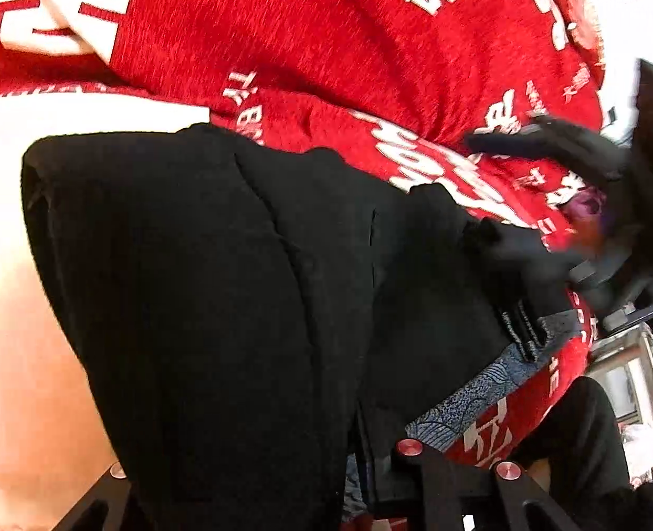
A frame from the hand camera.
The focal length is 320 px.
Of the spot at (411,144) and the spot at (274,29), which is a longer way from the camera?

spot at (411,144)

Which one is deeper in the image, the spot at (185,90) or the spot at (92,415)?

spot at (185,90)

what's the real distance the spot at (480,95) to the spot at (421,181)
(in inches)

12.4

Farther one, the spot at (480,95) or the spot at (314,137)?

spot at (480,95)

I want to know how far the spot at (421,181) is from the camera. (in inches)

16.6

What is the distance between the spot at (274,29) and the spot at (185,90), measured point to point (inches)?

5.3

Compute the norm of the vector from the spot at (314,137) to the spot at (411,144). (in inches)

9.4

